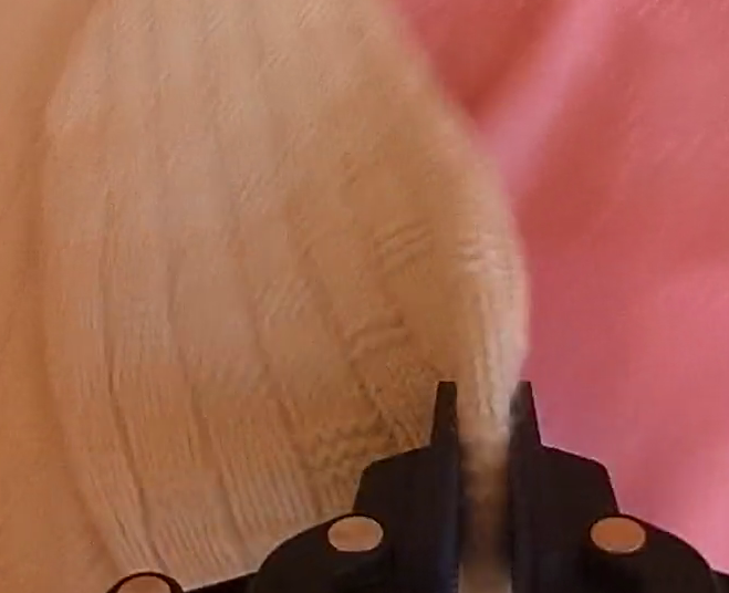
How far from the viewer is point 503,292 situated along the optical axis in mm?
135

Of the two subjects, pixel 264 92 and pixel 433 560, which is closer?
pixel 433 560

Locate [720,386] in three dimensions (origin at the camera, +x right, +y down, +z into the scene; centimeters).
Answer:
(8.9, 2.5, 15.6)

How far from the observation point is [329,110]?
191mm

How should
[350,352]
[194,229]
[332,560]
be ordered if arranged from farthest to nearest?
[194,229]
[350,352]
[332,560]

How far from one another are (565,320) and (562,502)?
91 millimetres

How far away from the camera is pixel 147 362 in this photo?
165 mm

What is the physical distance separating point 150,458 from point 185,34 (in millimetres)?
140

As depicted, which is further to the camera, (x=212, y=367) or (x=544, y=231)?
(x=544, y=231)

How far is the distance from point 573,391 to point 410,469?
0.080 m

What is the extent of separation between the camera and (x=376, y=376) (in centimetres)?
14.6

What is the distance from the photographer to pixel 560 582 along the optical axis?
0.246 ft

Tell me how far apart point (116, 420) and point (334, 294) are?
6.3 cm

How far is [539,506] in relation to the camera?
0.291 ft

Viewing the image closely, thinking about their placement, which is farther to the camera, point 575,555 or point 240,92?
point 240,92

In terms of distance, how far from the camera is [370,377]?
0.478ft

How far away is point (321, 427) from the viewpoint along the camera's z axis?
0.143m

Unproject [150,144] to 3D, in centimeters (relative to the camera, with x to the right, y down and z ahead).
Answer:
(-6.7, -4.5, 20.0)

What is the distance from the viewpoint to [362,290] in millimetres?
158

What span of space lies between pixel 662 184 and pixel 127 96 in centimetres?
17.4

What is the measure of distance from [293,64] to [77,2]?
0.155m

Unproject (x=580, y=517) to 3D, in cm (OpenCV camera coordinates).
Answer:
(2.8, 3.0, 8.5)

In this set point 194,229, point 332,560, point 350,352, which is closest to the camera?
point 332,560
